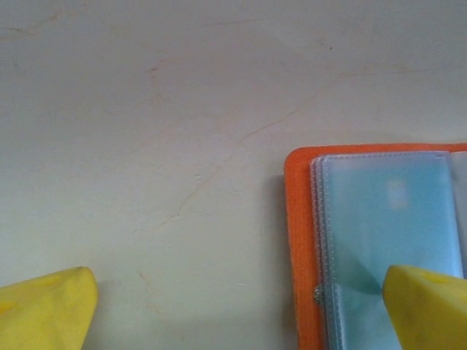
Work out how far the gripper fingertips are from the teal credit card at pixel (388,211). -> 5.9 centimeters.
